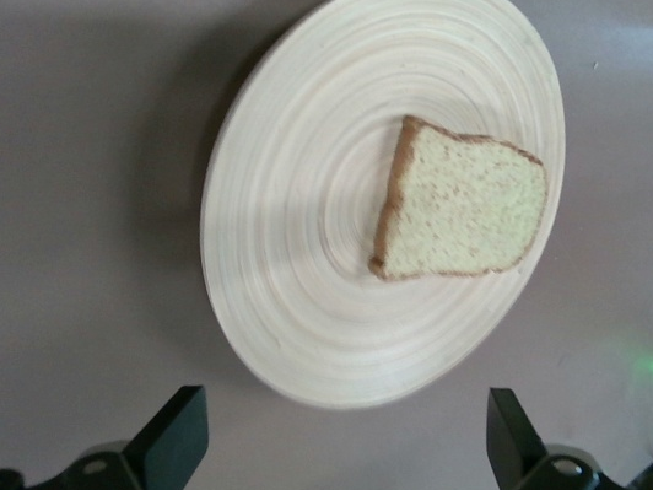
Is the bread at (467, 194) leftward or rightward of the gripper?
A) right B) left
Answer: A
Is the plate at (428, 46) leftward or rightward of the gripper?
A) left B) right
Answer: B
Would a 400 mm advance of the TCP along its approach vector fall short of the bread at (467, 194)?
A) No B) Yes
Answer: A
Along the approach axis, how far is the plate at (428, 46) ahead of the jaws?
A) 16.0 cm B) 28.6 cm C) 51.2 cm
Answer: A
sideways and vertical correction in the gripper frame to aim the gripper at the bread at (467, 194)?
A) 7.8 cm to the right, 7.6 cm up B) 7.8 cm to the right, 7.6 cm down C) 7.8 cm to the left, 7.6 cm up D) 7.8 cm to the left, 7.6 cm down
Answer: A
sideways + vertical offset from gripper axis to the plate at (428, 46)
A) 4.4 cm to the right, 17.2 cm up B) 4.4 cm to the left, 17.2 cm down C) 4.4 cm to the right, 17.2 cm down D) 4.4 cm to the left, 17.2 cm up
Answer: A
